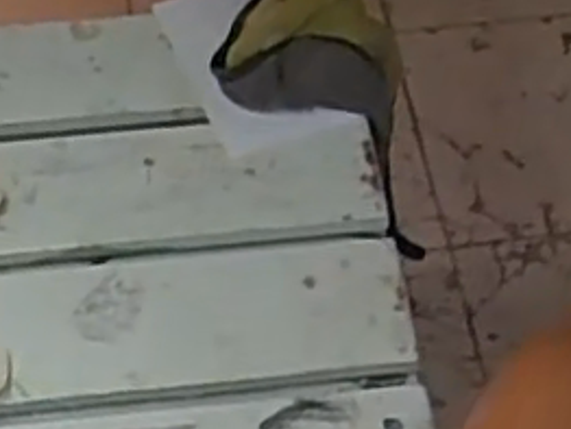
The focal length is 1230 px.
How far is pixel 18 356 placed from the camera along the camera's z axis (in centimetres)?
72.7

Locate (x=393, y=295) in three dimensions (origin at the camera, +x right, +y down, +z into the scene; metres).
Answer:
(0.066, 0.049, 0.759)

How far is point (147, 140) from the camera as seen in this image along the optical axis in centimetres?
82.0

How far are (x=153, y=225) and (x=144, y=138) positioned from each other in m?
0.068

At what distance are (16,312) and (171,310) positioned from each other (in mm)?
94

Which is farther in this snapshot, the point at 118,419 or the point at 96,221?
the point at 96,221

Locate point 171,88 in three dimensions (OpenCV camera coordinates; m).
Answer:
(-0.078, -0.086, 0.840)

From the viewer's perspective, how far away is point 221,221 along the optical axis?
79.0 cm

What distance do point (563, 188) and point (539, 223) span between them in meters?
0.069

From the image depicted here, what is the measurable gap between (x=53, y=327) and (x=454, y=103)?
114.1cm

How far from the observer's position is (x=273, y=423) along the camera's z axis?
0.713 metres

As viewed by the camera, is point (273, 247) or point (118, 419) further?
point (273, 247)

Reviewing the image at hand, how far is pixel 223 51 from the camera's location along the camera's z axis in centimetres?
84.7

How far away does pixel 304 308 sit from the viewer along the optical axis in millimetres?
757

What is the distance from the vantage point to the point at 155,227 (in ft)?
2.578

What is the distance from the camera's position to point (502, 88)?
1.813 meters

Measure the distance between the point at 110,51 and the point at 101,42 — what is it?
0.039 ft

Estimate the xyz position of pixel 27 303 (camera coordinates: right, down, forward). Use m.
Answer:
(-0.157, 0.054, 0.747)

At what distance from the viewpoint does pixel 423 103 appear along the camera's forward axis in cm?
178.3

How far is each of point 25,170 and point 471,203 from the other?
1.011 metres

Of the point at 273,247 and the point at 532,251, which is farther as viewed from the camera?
the point at 532,251

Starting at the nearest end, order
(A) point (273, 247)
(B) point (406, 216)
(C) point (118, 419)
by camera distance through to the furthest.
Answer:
(C) point (118, 419) < (A) point (273, 247) < (B) point (406, 216)

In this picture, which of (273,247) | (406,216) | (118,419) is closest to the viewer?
(118,419)
